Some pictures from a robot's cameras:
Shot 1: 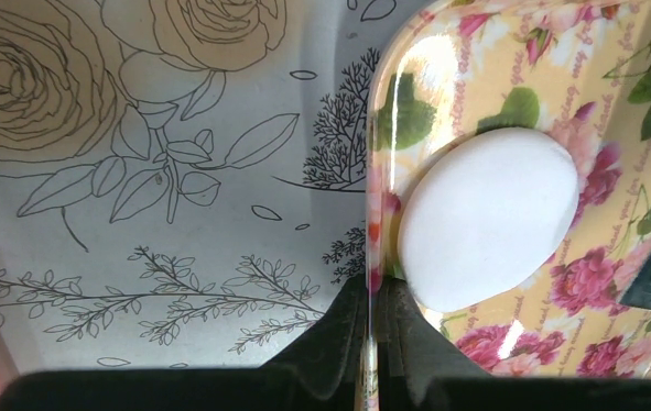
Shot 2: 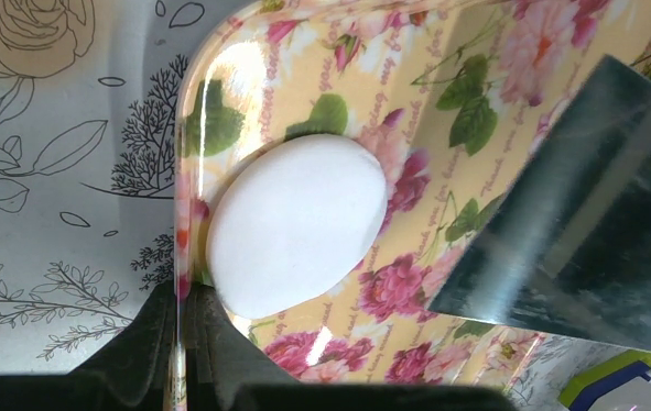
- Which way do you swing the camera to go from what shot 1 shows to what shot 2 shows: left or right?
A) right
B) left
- A
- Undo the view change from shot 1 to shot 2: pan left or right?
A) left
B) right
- A
